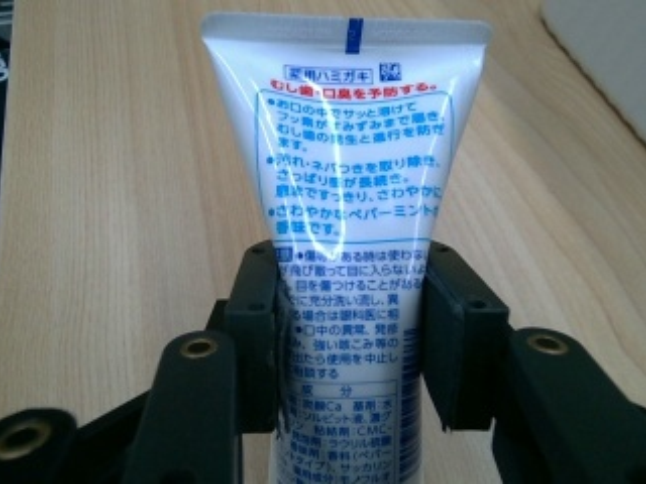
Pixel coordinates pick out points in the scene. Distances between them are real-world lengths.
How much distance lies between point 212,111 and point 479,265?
0.139 m

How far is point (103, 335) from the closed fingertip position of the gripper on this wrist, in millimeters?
101

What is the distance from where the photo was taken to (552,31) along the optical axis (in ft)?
0.787

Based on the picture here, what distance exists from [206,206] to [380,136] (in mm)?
121

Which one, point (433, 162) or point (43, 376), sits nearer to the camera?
point (433, 162)

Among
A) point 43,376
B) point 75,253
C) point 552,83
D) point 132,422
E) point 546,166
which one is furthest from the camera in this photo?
point 552,83

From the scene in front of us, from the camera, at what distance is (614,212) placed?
0.635 feet

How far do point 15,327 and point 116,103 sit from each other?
11.1cm

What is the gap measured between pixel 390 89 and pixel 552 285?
5.29 inches

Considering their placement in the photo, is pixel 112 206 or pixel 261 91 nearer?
pixel 261 91

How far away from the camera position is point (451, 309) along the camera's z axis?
0.075 m

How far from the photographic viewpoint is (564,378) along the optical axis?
0.202ft

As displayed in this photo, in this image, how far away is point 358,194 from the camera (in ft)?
0.261

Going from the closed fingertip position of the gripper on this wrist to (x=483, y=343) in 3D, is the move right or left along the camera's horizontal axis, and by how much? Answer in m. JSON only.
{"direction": "right", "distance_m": 0.021}

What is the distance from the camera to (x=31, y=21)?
0.230 meters

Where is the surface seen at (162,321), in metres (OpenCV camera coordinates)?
(-0.060, 0.030, 0.161)

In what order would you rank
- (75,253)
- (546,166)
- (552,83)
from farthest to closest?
(552,83), (546,166), (75,253)

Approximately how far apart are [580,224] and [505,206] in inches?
1.26

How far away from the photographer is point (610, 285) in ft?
0.584

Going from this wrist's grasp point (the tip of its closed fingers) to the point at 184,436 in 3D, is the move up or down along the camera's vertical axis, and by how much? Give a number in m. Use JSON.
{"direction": "down", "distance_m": 0.016}

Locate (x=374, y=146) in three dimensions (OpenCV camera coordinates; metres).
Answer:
(0.009, -0.017, 0.078)

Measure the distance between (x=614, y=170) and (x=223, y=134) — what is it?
0.594 feet

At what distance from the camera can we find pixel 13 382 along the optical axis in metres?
0.149

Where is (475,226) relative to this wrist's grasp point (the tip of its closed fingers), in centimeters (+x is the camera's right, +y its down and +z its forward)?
(5.8, -1.3, 7.4)

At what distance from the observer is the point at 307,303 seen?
0.271ft

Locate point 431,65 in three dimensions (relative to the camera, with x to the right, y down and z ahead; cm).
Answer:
(1.9, -3.1, 7.7)

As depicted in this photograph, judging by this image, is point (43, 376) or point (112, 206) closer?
point (43, 376)
